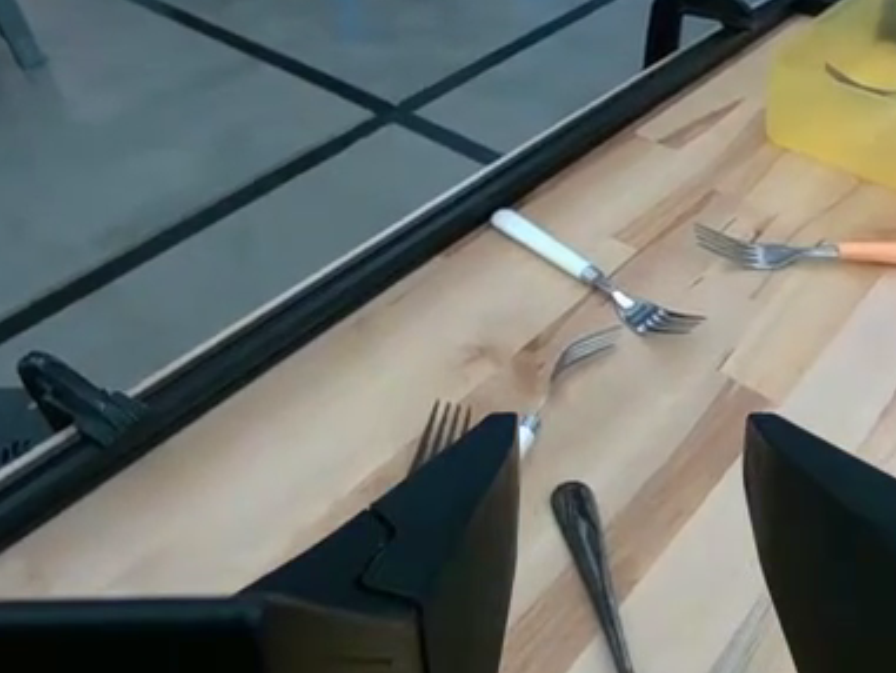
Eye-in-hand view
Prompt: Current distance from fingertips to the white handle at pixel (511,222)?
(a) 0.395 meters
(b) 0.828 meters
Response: a

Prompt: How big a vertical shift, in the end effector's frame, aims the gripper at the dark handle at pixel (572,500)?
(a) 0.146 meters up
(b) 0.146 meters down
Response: b

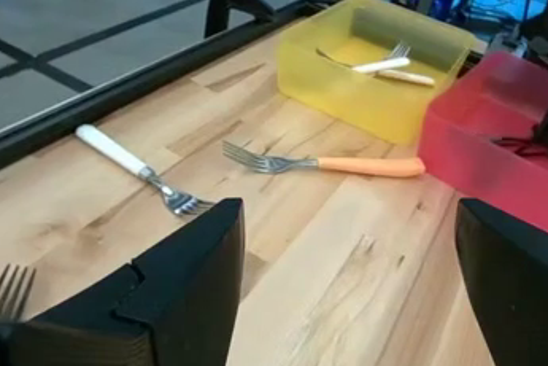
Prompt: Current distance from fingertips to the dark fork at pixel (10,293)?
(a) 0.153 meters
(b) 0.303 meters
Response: b

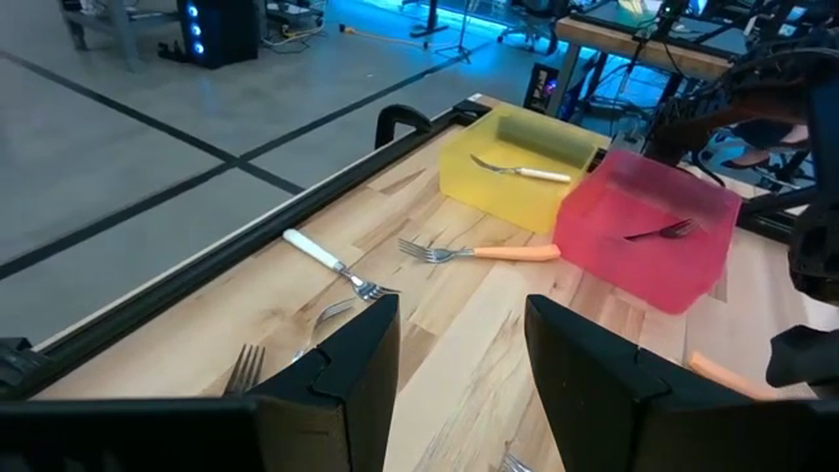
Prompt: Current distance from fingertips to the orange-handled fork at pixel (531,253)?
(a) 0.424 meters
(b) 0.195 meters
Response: a

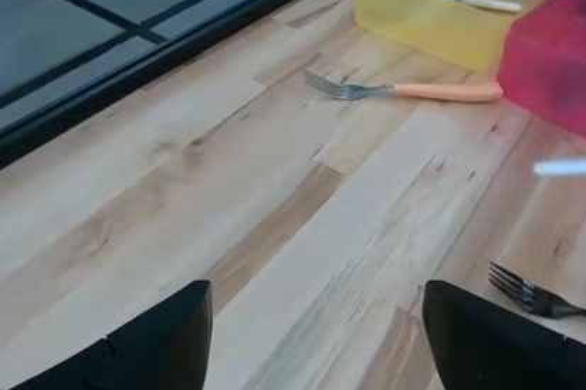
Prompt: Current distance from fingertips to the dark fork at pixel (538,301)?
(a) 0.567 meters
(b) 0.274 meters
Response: b

